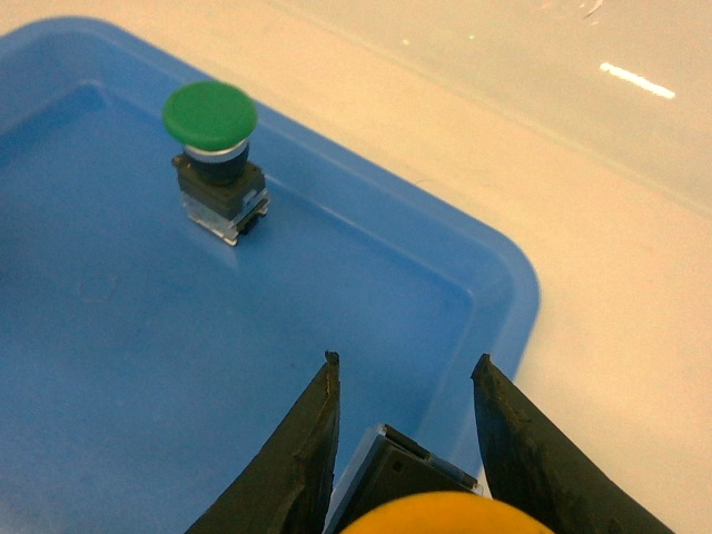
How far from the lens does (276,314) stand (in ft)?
0.734

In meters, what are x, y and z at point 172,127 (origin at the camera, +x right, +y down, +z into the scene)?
(-0.076, -0.060, 0.178)

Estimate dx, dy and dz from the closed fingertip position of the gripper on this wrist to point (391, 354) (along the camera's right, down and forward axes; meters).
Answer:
(0.005, 0.016, 0.125)

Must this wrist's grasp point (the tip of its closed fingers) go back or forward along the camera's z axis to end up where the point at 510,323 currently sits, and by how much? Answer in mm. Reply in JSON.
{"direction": "forward", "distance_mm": 112}

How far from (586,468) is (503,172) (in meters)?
0.272

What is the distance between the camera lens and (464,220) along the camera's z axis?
0.240 m

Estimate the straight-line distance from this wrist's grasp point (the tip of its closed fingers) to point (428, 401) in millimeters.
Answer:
125

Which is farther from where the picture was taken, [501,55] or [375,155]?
[501,55]

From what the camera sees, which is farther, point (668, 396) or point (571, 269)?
point (571, 269)

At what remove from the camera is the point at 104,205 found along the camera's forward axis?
0.778 feet

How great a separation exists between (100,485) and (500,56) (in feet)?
1.197

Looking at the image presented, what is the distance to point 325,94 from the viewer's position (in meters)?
0.319

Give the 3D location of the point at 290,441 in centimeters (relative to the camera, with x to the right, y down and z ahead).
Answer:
(-1.2, 2.7, 7.4)

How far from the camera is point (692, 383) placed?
0.251 metres

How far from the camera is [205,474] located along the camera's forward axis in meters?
0.184

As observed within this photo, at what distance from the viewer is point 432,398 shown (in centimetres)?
21.8

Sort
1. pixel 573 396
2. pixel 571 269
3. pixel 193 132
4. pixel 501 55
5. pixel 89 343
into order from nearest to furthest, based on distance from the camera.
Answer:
1. pixel 193 132
2. pixel 89 343
3. pixel 573 396
4. pixel 571 269
5. pixel 501 55

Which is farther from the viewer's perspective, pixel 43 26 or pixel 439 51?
pixel 439 51

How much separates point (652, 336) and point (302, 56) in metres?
0.307

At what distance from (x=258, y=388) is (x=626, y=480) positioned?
0.609 ft

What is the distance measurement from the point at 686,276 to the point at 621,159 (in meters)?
0.105

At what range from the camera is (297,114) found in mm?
303

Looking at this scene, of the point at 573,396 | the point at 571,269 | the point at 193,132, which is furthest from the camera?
the point at 571,269

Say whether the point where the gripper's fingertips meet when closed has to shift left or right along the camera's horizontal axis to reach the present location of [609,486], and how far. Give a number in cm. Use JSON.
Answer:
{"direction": "right", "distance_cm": 2.8}

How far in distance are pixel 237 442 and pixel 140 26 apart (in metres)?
0.302

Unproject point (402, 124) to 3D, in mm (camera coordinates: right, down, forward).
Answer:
(28, -110, 319)

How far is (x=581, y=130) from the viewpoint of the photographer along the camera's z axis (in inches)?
13.55
